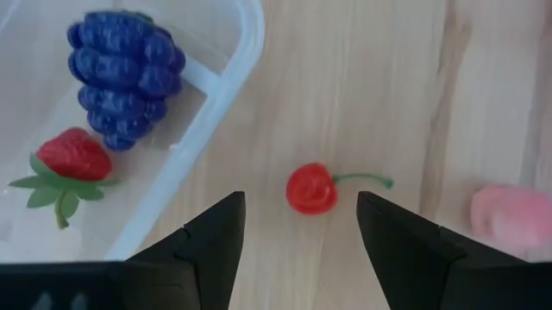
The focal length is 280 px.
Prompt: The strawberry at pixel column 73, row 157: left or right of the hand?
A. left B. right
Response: A

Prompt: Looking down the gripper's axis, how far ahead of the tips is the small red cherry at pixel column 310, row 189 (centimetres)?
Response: 2.4 centimetres

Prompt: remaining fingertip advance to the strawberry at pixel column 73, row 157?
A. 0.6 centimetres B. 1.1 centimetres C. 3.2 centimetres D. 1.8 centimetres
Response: C

